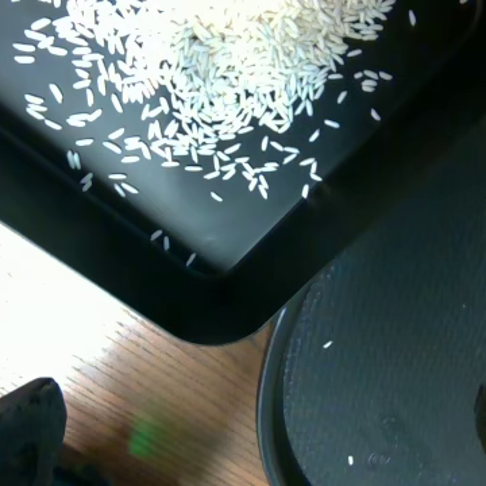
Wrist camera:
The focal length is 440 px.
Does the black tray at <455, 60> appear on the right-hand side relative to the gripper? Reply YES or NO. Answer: YES.
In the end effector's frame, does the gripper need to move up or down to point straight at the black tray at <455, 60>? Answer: Up.
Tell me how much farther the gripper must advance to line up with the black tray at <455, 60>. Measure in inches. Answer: 4.8in.
